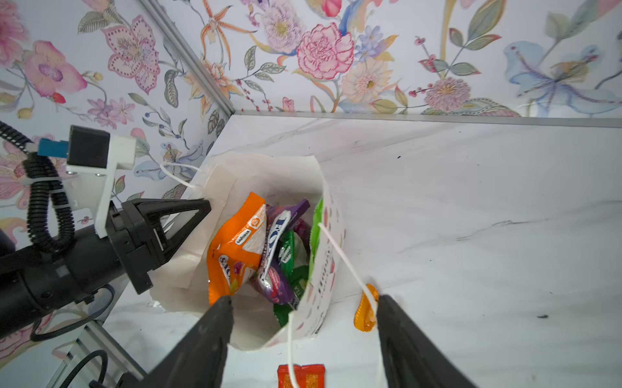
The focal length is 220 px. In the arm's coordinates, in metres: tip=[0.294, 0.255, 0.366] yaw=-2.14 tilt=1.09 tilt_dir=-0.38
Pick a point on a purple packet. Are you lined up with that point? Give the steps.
Purple packet: pixel (277, 232)
Where the gripper would land, going straight down: (368, 330)
Offset right in the picture ≈ -0.076 m
Offset up in the picture ≈ 0.091 m
Picture right, in the arm's axes = (cos(yaw), sin(yaw)) = (cos(-2.14), sin(-2.14)) = (-0.539, -0.842)
Picture up, in the arm's axes = (-sin(yaw), cos(yaw)) = (0.842, -0.539)
Move = offset right × picture right + offset up × picture up = -0.076 × (-0.539, -0.842) + 0.091 × (0.842, -0.539) = (0.118, 0.015) m
Goal = tip + move = (0.294, 0.255) + (0.118, 0.015) = (0.412, 0.270) m
Length of the move = √(0.118² + 0.015²) = 0.119 m
Lined up (within 0.02 m)? 0.119 ≥ 0.02, so no
